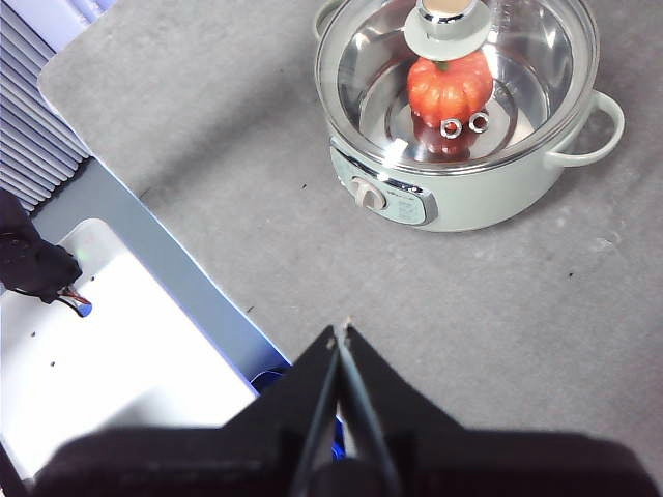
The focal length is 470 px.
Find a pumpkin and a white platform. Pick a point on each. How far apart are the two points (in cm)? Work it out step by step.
Pumpkin: pixel (452, 88), depth ≈ 43.3 cm
White platform: pixel (135, 362), depth ≈ 51.2 cm
Offset in the image plane ≈ 42.6 cm
Depth offset = 51.2 - 43.3 = 7.9 cm
Straight-line distance = √(offset in the image plane² + depth offset²) = √(42.6² + 7.9²) = 43.3 cm
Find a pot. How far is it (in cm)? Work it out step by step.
Pixel: (422, 180)
Edge pixels: (325, 115), (623, 115)
Span in pixels = 623 - 325 = 298 px
Real span ≈ 24.3 cm
Distance = focal length × real span / span in pixels = 470 × 24.3 / 298 = 38.3 cm
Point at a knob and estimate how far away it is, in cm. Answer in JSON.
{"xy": [369, 197], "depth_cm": 43.5}
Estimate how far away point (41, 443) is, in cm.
50.3
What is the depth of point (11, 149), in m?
1.491
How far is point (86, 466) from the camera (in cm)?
5.2
